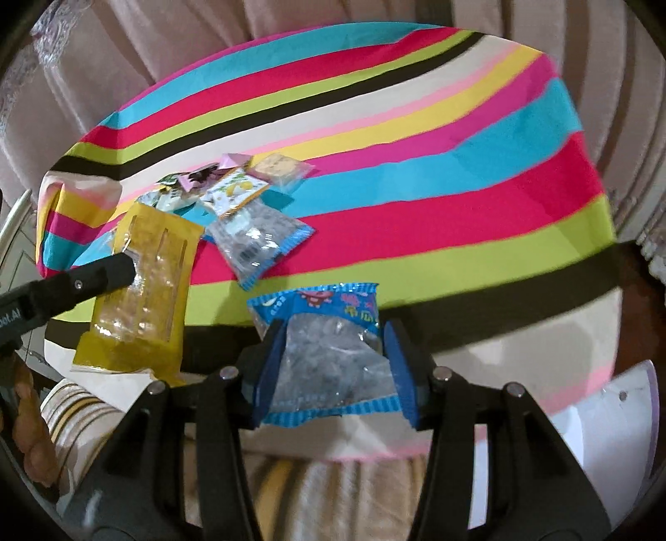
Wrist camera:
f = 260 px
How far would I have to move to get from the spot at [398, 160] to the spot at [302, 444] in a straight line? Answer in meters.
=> Straight line: 0.289 meters.
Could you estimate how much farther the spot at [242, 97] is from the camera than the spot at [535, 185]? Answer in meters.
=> By about 0.198 meters.
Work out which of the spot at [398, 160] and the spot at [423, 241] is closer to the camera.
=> The spot at [423, 241] sits closer.
